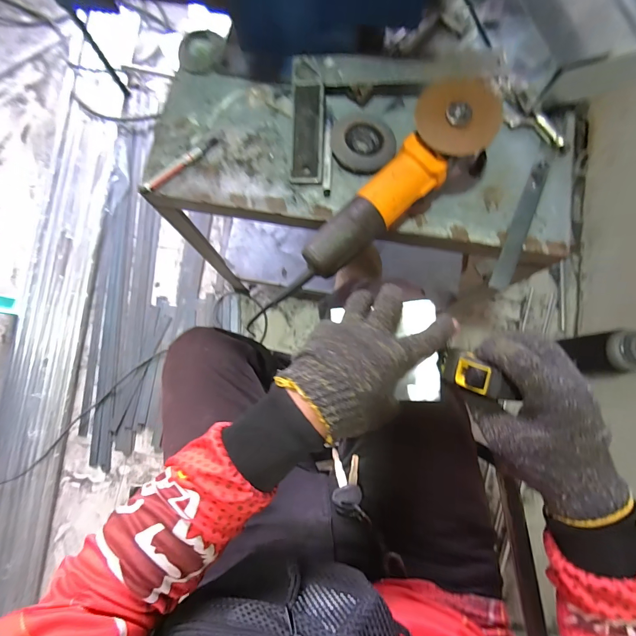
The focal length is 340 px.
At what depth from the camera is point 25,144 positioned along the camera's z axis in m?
1.102

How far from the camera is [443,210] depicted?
0.477 m

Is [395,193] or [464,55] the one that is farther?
[464,55]

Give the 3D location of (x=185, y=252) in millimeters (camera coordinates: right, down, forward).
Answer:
(-404, -200, 1037)

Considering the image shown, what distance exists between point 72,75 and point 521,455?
157.2cm

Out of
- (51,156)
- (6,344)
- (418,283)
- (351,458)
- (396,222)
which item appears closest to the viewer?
(351,458)

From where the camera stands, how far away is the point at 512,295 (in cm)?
99.2

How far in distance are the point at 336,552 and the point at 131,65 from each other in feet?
4.851

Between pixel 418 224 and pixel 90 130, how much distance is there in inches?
44.84

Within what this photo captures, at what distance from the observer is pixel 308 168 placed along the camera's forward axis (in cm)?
48.4

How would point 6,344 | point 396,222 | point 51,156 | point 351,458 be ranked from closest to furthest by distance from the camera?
point 351,458, point 396,222, point 6,344, point 51,156

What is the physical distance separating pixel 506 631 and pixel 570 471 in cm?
22.6

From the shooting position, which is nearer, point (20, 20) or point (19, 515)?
point (19, 515)

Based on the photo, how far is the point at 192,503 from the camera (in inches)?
10.06

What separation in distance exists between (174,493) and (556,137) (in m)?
0.621

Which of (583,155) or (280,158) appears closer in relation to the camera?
(280,158)

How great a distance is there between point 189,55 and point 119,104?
0.799 m

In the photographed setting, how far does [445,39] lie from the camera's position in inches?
20.39

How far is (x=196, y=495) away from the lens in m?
0.258

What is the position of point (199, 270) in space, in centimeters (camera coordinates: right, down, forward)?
(-35.6, -14.3, 101.8)

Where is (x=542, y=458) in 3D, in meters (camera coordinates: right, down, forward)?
(0.179, 0.113, 0.272)

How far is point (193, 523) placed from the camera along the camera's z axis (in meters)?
0.253

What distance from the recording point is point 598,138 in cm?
99.1
